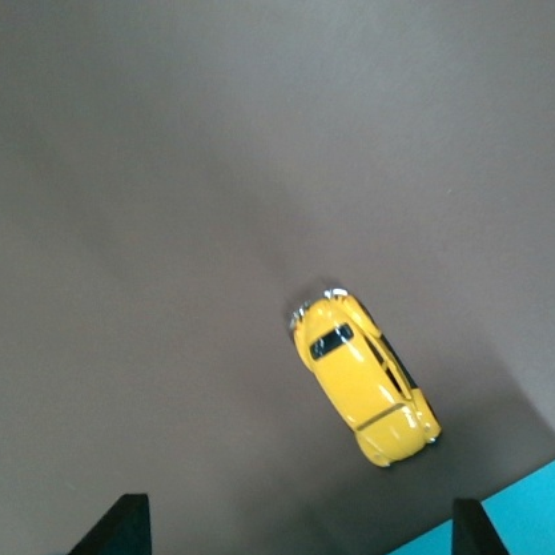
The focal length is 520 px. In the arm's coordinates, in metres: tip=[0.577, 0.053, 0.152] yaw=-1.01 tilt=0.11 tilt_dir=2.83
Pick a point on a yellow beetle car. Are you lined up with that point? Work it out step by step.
Yellow beetle car: pixel (341, 345)
Where the gripper would land: (337, 387)
Offset right in the image ≈ 0.003 m
Offset up in the image ≈ 0.023 m
Image right, in the arm's axes = (cos(yaw), sin(yaw)) = (cos(-1.01), sin(-1.01)) = (0.532, -0.847)
Image up, in the arm's axes = (-sin(yaw), cos(yaw)) = (0.847, 0.532)
Move = offset right × image right + offset up × image up = 0.003 × (0.532, -0.847) + 0.023 × (0.847, 0.532) = (0.021, 0.010) m
Target = tip + move = (0.577, 0.053) + (0.021, 0.010) = (0.598, 0.063) m
Length of the move = √(0.021² + 0.010²) = 0.023 m
Lined up (within 0.02 m)? 0.023 ≥ 0.02, so no
